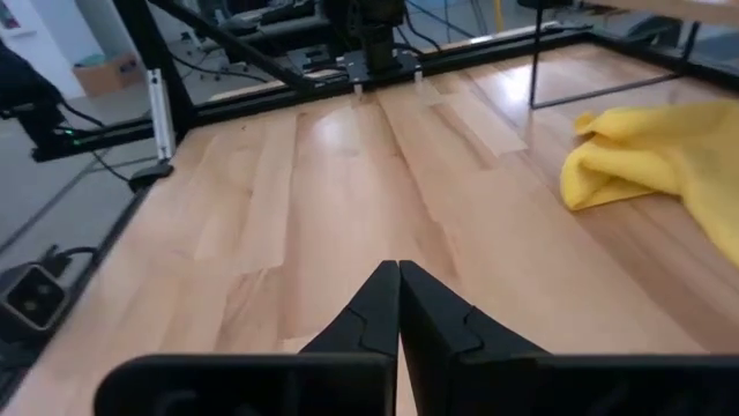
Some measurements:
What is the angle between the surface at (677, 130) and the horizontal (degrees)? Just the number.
50
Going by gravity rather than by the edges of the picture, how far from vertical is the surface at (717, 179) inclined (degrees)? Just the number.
73
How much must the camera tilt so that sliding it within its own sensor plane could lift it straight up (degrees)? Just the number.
36
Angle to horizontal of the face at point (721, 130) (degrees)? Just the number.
40
